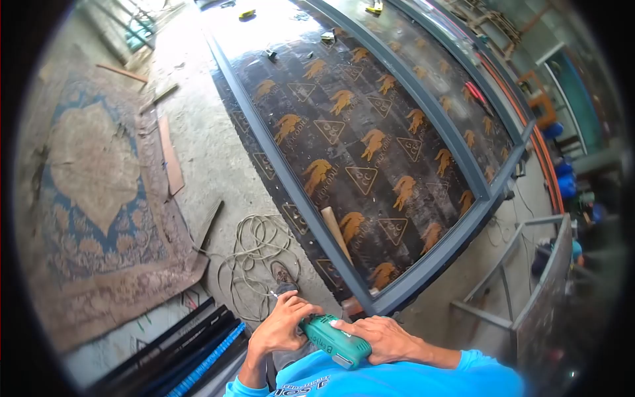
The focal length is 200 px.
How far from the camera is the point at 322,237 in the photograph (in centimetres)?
42.2

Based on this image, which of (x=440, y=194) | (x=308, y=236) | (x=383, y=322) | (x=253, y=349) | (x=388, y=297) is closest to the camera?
(x=253, y=349)

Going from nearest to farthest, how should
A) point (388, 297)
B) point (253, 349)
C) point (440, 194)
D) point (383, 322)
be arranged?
point (253, 349), point (383, 322), point (388, 297), point (440, 194)

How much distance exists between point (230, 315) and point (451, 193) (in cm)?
146.8

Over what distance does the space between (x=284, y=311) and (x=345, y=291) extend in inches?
9.53

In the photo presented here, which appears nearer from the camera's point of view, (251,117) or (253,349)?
(253,349)

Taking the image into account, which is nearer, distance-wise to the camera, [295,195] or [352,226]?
[295,195]

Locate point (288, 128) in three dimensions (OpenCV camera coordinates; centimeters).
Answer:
(-10.3, -19.1, 55.0)

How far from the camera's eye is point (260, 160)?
1.742ft

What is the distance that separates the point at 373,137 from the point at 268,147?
0.307 meters

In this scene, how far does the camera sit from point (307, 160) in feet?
1.784

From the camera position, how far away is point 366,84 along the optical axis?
60.1 centimetres

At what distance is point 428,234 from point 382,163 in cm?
25.6

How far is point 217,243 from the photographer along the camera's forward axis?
1195mm

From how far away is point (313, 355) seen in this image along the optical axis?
1.363 ft

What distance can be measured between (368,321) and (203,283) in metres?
1.302

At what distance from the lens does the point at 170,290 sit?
0.815m

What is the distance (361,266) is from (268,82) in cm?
62.4

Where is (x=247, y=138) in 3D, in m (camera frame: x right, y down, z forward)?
(-0.218, -0.162, 0.536)

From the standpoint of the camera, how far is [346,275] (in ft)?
1.349

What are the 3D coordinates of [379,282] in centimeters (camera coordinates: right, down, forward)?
(15.3, 24.2, 51.1)

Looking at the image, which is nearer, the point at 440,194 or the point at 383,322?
the point at 383,322

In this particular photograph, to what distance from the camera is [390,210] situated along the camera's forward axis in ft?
1.781
